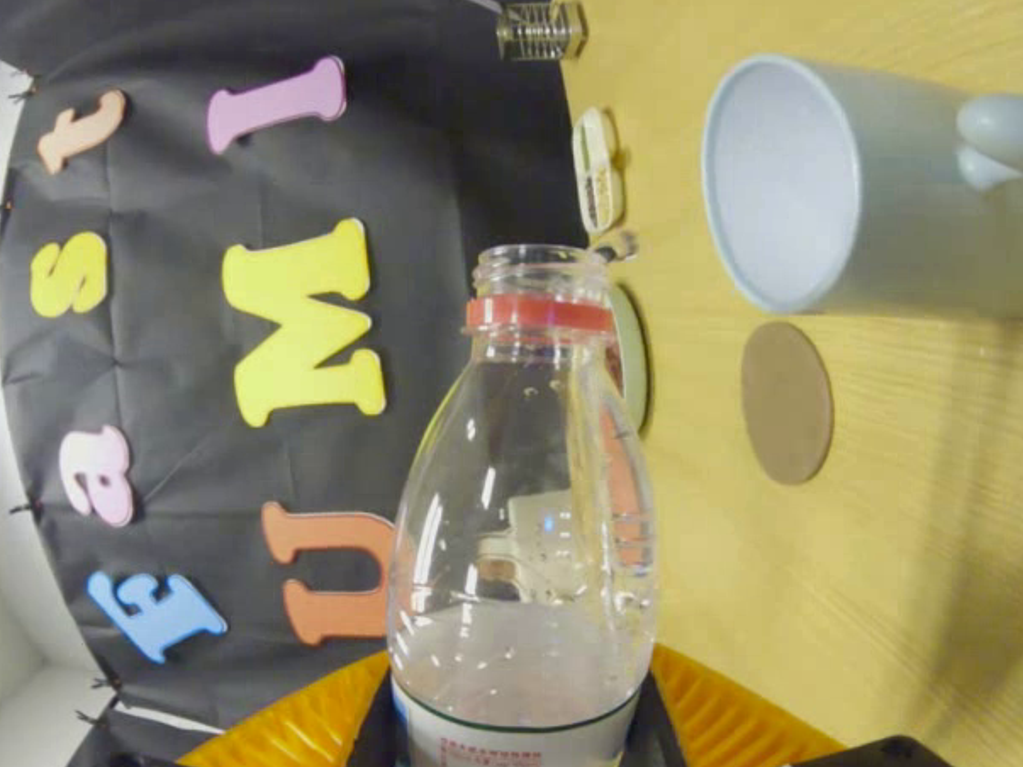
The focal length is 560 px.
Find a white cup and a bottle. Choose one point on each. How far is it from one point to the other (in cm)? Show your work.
White cup: at (893, 202), depth ≈ 8.2 cm
Bottle: at (525, 554), depth ≈ 9.9 cm
Difference across the image ≈ 10.8 cm
Depth difference = 9.9 - 8.2 = 1.7 cm
Distance = √(difference across the image² + depth difference²) = √(10.8² + 1.7²) = 10.9 cm
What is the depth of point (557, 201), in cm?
76.2
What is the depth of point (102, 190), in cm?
82.7
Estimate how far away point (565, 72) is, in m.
0.622
